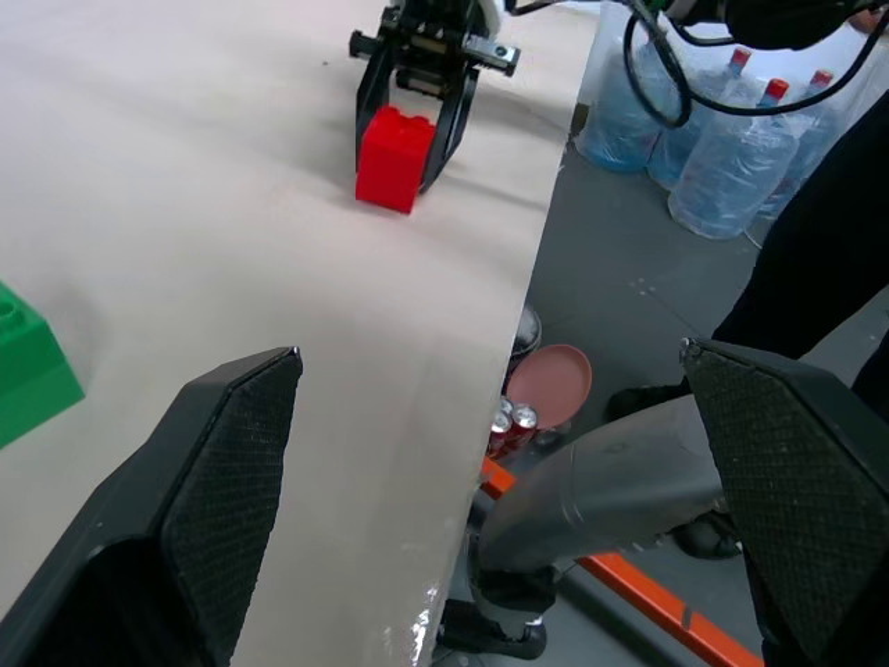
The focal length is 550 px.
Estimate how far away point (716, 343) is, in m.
0.095
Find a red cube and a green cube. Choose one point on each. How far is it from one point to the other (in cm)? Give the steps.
Red cube: pixel (396, 142), depth ≈ 26.3 cm
Green cube: pixel (38, 382), depth ≈ 16.5 cm
Offset in the image plane ≈ 14.7 cm
Depth offset = 26.3 - 16.5 = 9.8 cm
Distance = sqrt(offset in the image plane^2 + depth offset^2) = sqrt(14.7^2 + 9.8^2) = 17.7 cm
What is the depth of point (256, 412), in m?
0.080
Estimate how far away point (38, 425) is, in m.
0.172
